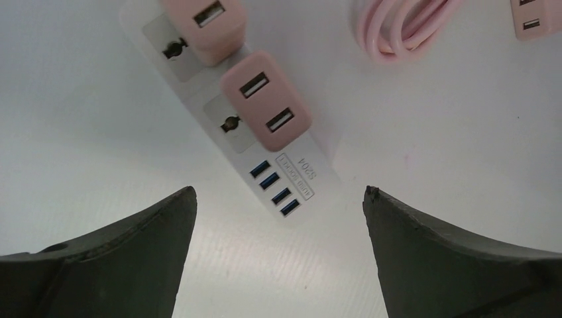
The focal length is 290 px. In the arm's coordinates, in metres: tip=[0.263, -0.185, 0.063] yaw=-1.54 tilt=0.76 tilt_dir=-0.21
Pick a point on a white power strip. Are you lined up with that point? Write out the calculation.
White power strip: pixel (291, 179)
Where the gripper would land if lowered straight down: (270, 183)
Error right in the picture: about 0.013 m
Error up in the picture: about 0.002 m
Picture right, in the arm's axes = (cos(yaw), sin(yaw)) = (cos(-1.54), sin(-1.54)) = (0.031, -1.000)
Picture up, in the arm's axes = (-sin(yaw), cos(yaw)) = (1.000, 0.031)
Move = error right * picture right + error up * picture up = 0.013 * (0.031, -1.000) + 0.002 * (1.000, 0.031) = (0.002, -0.013) m
New position = tip + move = (0.263, -0.185) + (0.002, -0.013) = (0.265, -0.198) m
Length of the move = sqrt(0.002^2 + (-0.013)^2) = 0.013 m
Lined up (within 0.02 m)? 0.013 < 0.02, so yes
